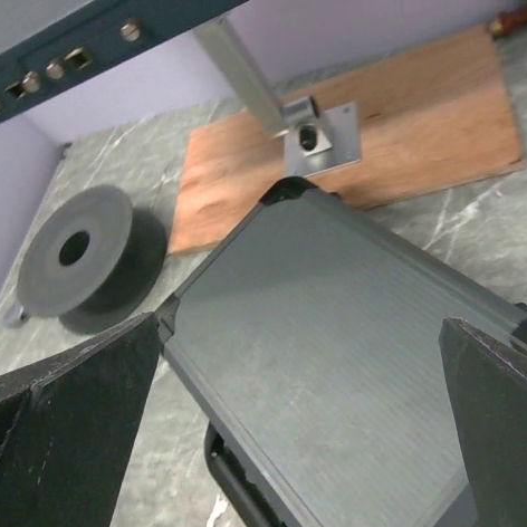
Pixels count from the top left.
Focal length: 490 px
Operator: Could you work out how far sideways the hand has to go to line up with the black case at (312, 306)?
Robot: right: 0.2 centimetres
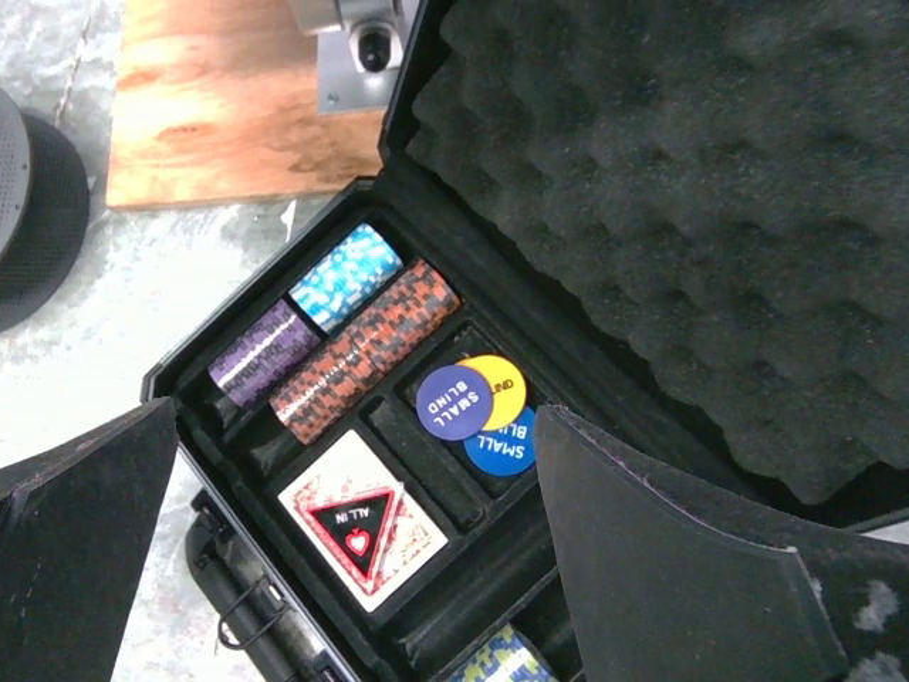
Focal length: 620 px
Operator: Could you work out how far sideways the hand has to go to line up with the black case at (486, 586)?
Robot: right: 7.3 centimetres
